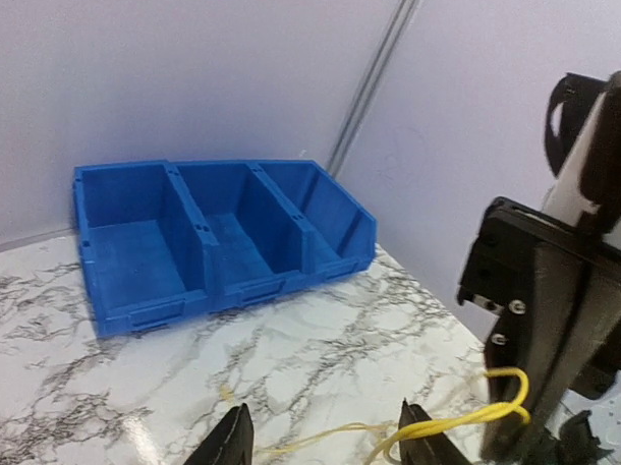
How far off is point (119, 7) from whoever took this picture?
0.333 m
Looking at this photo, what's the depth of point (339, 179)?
0.869 m
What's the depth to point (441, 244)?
0.698 m
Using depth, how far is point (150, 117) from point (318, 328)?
0.415 m
